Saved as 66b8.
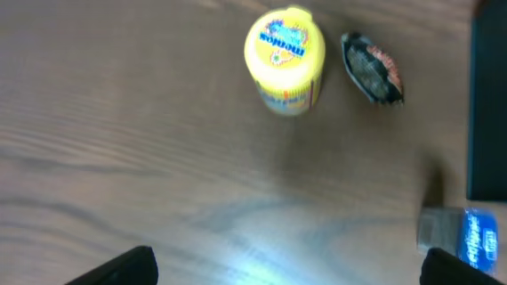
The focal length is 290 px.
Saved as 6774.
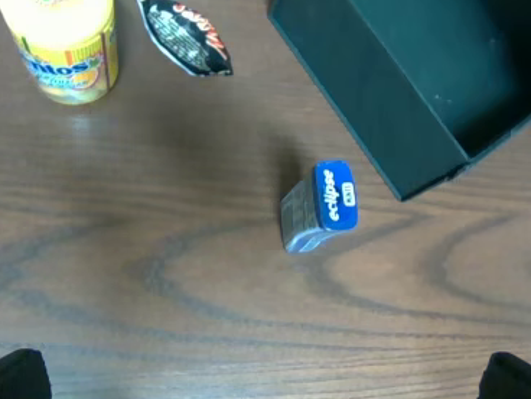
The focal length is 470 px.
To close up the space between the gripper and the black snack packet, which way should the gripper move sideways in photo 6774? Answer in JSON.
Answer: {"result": "left"}
